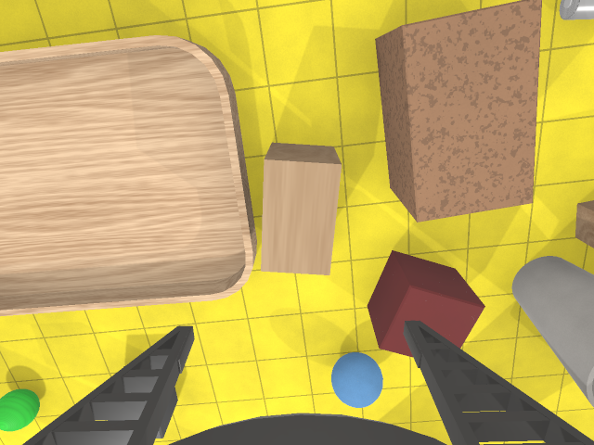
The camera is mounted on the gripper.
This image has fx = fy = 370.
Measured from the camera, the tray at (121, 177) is 26.7 centimeters away.
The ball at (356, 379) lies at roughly 29.0 centimeters from the camera.
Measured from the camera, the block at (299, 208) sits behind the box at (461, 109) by 3.4 centimeters.
